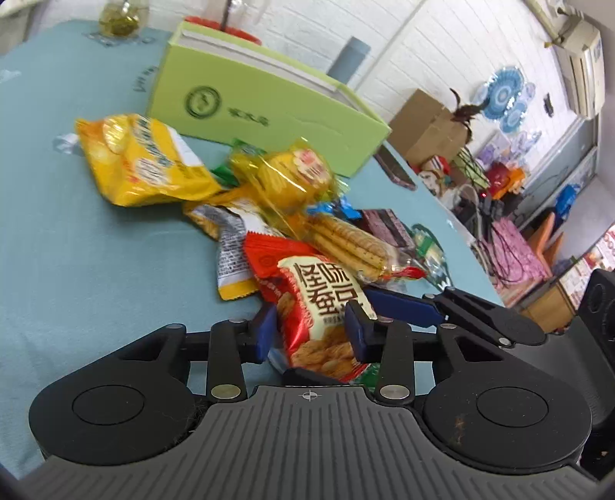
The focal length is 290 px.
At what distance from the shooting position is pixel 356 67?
59.9cm

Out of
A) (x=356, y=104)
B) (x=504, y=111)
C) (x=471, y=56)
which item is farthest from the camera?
(x=504, y=111)

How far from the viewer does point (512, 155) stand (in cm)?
142.5

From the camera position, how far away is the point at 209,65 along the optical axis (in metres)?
0.211

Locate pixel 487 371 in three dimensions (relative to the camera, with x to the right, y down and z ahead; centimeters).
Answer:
(4.7, 3.5, 6.1)

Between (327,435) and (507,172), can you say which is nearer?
(327,435)

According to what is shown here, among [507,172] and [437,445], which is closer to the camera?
[437,445]

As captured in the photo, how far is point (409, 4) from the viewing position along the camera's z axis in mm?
604

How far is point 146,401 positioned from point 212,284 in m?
0.129

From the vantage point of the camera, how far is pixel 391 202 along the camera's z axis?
425 millimetres

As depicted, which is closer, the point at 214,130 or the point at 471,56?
the point at 214,130

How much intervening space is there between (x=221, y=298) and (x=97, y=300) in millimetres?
80

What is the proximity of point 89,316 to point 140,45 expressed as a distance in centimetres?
52.2

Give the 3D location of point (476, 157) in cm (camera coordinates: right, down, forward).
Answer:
(89.0, -45.5, 133.2)

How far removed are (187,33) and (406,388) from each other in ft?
1.406

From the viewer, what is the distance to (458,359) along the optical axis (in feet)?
0.232

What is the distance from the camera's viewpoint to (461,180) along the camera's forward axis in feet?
3.155

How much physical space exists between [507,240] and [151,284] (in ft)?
5.594

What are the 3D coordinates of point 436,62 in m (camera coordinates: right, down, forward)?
(0.441, -0.639, 0.807)

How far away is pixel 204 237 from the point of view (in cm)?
19.7

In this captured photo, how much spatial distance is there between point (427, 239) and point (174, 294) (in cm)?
31.1

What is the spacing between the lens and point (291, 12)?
56.5 cm

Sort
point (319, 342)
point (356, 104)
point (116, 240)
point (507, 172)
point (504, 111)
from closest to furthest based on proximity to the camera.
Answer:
point (319, 342), point (116, 240), point (356, 104), point (504, 111), point (507, 172)
